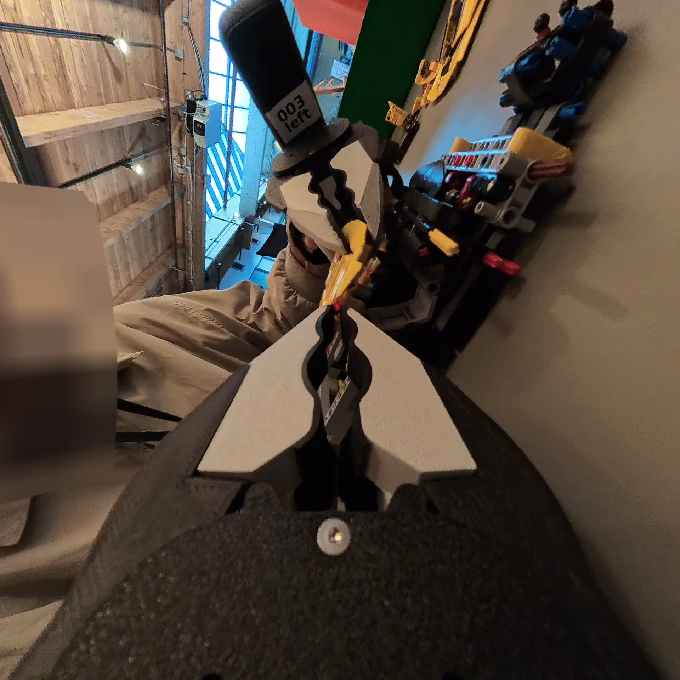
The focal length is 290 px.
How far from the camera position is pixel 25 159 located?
222.1 cm

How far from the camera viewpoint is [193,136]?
4225 millimetres

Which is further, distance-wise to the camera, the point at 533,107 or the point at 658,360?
the point at 533,107

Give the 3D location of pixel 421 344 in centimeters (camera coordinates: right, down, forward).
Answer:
(4.5, 0.2, 15.6)

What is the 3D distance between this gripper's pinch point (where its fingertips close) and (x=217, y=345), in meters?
0.39

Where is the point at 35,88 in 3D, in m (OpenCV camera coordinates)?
(-2.783, -2.295, 2.605)

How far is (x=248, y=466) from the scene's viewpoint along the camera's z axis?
6.5 centimetres

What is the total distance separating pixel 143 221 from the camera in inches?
167.56

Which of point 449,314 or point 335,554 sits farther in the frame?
point 449,314

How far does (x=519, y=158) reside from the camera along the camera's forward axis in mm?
101

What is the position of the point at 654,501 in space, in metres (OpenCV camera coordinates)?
(0.070, 0.036, 0.063)

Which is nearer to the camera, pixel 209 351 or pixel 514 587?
pixel 514 587

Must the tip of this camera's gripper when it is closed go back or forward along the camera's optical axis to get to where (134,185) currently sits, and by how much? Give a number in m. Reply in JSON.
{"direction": "forward", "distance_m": 4.034}

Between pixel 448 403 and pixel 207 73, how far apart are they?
6159 mm

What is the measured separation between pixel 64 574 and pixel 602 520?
0.41 metres

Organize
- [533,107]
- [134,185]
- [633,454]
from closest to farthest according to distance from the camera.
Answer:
[633,454] < [533,107] < [134,185]

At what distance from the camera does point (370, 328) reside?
11.5 centimetres

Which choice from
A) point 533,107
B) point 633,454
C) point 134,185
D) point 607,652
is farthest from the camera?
point 134,185

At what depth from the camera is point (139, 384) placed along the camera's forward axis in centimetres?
40.2

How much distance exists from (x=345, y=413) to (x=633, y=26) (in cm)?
20.8

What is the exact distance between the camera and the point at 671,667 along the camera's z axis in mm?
55

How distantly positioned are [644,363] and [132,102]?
17.930 feet

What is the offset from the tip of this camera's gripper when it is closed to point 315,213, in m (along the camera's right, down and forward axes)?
(-0.014, -0.061, 0.018)

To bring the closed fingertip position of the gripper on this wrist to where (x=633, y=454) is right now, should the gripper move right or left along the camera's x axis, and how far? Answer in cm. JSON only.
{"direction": "right", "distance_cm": 7.2}

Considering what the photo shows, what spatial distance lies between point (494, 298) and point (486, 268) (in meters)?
0.01

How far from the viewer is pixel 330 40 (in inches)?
190.72

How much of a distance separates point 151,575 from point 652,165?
0.15 metres
